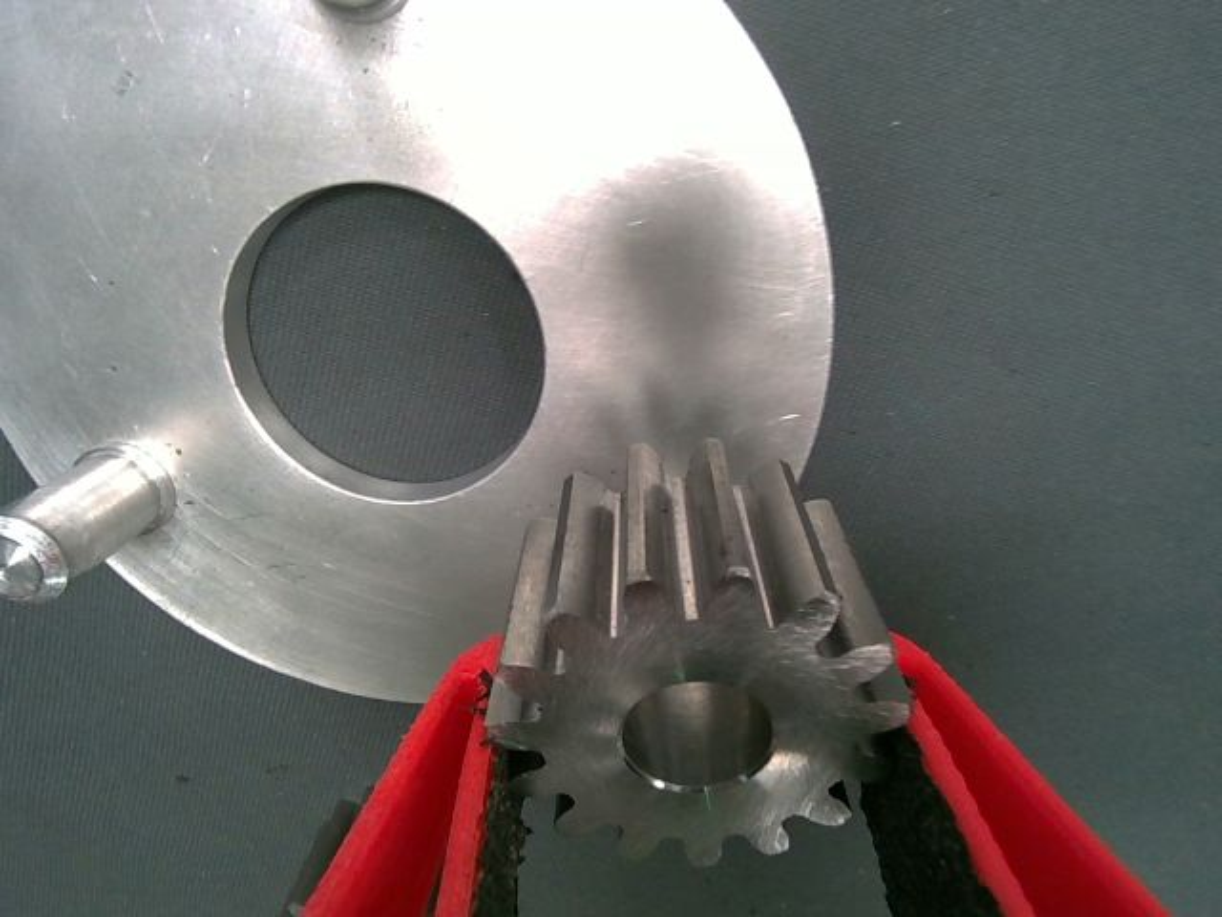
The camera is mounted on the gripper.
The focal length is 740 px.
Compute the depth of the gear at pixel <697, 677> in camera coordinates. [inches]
2.8 in.
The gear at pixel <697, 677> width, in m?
0.041 m.
